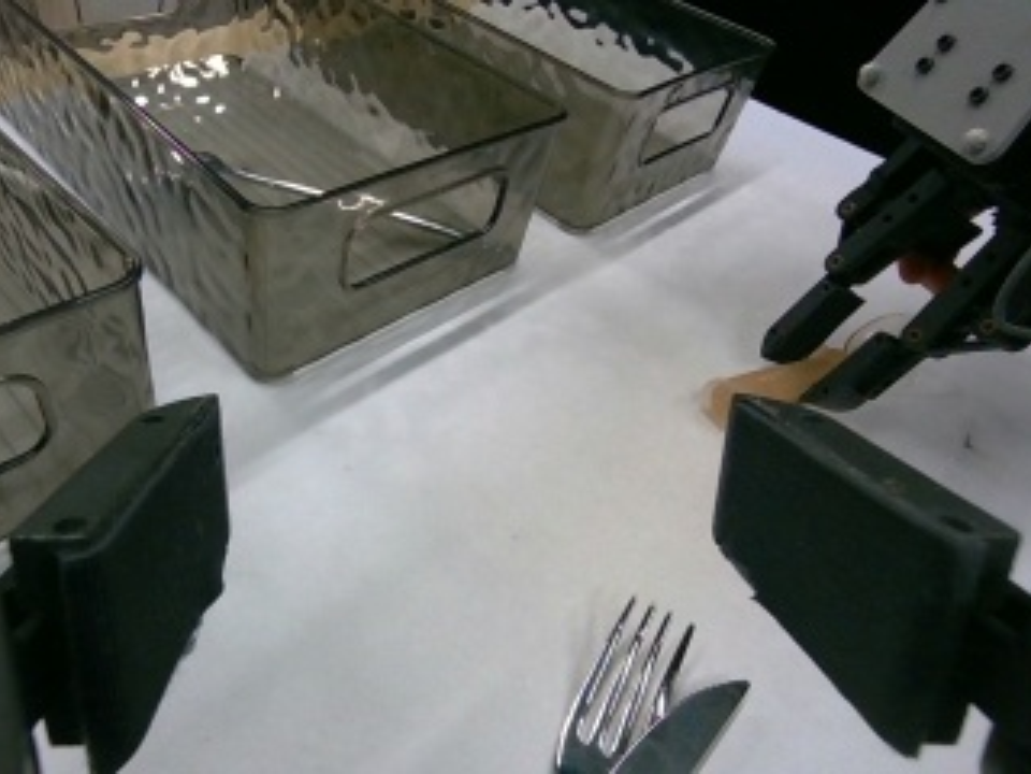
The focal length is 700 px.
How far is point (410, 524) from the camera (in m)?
0.231
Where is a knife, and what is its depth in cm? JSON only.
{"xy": [681, 733], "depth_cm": 19.3}
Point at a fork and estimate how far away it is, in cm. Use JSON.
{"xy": [597, 730], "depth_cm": 19.3}
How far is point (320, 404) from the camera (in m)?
0.261
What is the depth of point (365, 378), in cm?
27.3
